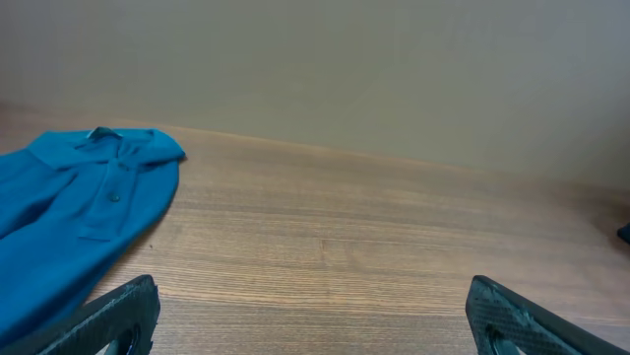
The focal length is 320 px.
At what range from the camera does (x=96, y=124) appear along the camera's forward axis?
0.537 metres

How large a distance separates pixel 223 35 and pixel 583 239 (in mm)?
679

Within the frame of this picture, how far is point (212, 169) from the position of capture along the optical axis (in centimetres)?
48.4

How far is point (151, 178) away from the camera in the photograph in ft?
1.361

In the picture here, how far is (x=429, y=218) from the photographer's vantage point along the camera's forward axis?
48.1 centimetres

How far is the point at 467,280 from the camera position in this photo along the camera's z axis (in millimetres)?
376

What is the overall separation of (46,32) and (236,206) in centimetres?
42.3

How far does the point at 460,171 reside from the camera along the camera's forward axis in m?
0.668

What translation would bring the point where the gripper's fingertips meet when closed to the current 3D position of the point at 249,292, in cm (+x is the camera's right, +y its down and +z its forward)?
(-6.2, 7.4, 20.7)

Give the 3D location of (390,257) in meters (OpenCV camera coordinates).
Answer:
(0.090, 0.096, 0.386)

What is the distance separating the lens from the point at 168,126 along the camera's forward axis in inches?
22.95

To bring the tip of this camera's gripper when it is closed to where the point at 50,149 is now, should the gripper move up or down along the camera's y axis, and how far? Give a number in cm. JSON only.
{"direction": "up", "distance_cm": 7.2}

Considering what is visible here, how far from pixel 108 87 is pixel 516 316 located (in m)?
0.653

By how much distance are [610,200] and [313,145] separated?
2.179ft

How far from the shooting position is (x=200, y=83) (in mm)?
558

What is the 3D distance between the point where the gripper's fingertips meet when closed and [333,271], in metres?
0.263

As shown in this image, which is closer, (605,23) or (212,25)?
(212,25)

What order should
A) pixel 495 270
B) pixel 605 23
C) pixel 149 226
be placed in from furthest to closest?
1. pixel 605 23
2. pixel 495 270
3. pixel 149 226

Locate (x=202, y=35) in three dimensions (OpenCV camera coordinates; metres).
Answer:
(-0.184, -0.233, 0.517)

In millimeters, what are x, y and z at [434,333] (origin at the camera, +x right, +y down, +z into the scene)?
(113, 148, 302)

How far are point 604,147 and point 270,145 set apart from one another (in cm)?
73.0

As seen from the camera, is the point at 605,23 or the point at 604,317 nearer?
the point at 604,317

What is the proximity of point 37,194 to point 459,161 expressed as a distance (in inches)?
27.57

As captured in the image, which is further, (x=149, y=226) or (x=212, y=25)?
(x=212, y=25)

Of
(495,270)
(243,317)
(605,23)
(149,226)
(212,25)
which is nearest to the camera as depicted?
(243,317)

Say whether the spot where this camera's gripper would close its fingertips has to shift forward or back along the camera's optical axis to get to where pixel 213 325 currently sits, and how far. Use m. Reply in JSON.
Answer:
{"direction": "forward", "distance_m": 0.172}

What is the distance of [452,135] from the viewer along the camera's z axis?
2.139 feet
